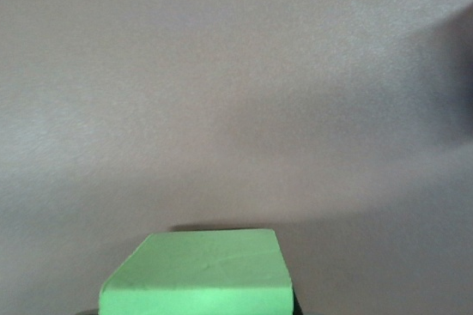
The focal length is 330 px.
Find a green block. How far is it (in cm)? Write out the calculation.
Location: (197, 305)
Edge pixels: (100, 303), (293, 303)
Size in pixels = 293 - 100 = 193 px
Actual size ≈ 6.0 cm
Distance = focal length · actual size / size in pixels = 330 · 6.0 / 193 = 10.3 cm
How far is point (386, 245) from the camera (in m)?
0.17
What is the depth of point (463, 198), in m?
0.16
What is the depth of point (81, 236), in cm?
17.1
